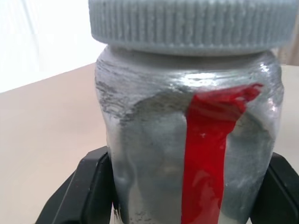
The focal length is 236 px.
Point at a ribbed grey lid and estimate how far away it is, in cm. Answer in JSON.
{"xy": [191, 22], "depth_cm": 5.2}
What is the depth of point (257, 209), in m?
0.079
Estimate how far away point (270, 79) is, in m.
0.061
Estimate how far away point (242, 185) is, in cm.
6.7
